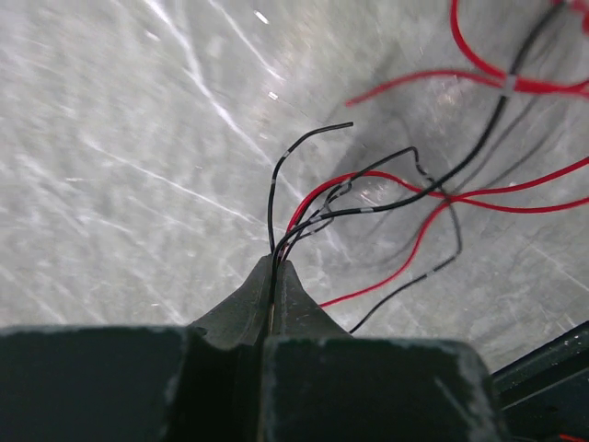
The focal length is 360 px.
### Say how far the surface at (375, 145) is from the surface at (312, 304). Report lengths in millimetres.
87 millimetres

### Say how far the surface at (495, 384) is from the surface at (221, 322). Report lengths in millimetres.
199 millimetres

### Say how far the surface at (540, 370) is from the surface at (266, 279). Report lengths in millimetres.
178 millimetres

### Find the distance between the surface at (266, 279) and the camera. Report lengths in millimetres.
115 millimetres

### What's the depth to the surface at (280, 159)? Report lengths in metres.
0.169 metres

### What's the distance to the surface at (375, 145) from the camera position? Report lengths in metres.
0.155 metres

